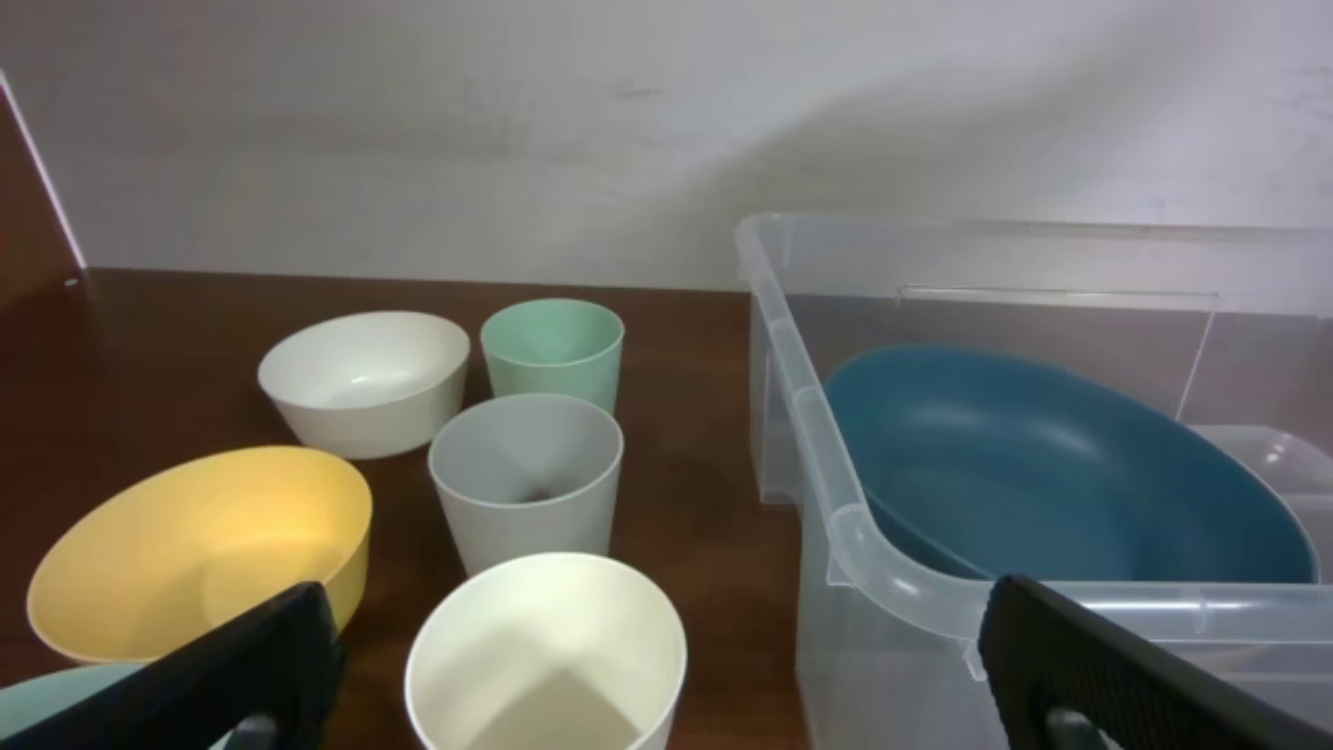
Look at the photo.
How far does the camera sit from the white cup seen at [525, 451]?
31.2 cm
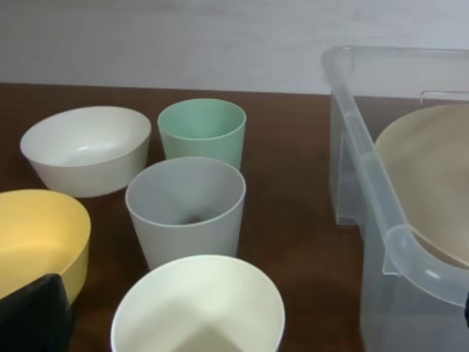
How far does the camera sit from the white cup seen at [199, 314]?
23.2 cm
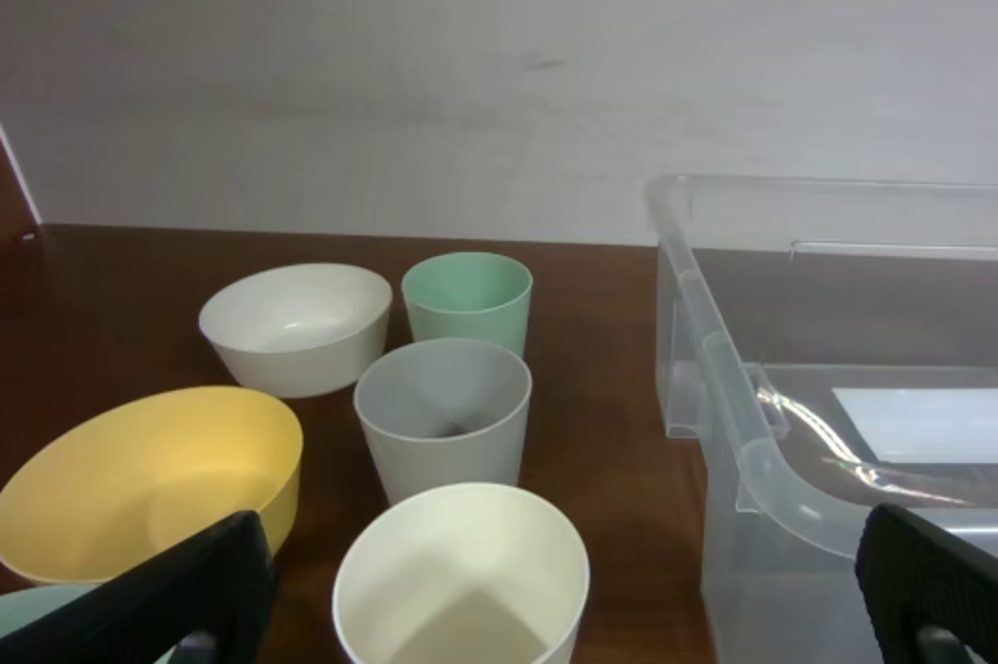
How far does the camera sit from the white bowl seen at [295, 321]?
45.1 cm
